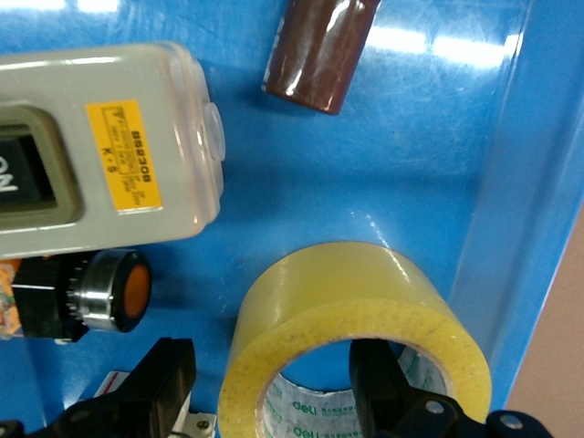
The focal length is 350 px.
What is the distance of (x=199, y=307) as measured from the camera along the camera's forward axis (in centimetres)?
17.7

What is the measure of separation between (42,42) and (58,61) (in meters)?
0.061

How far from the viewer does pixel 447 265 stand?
0.172m

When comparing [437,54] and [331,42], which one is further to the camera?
[437,54]

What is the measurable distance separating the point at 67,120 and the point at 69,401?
17.5cm

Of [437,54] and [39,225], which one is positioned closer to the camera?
[39,225]

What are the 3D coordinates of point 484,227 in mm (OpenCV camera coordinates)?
(86, 2, 159)

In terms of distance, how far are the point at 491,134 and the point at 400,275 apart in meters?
0.071

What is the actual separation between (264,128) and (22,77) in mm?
80

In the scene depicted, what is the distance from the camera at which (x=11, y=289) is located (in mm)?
136

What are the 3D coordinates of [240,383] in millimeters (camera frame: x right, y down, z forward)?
(-21, 61, 134)

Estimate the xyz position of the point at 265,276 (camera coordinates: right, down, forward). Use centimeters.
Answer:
(-1.4, 2.5, 16.7)

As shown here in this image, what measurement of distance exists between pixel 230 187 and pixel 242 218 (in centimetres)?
1.5

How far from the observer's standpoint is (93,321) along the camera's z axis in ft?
0.459

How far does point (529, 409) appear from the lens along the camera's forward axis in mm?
213

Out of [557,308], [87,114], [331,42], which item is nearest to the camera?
[87,114]

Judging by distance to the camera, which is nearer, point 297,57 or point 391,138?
point 297,57

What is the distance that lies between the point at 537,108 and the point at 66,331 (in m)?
0.206

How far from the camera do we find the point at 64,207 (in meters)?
0.100

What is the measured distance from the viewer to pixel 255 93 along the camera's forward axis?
0.141 metres

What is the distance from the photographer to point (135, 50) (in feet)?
0.300

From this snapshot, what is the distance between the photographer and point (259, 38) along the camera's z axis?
0.134 m

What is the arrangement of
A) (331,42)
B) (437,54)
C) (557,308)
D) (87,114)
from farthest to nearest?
(557,308)
(437,54)
(331,42)
(87,114)
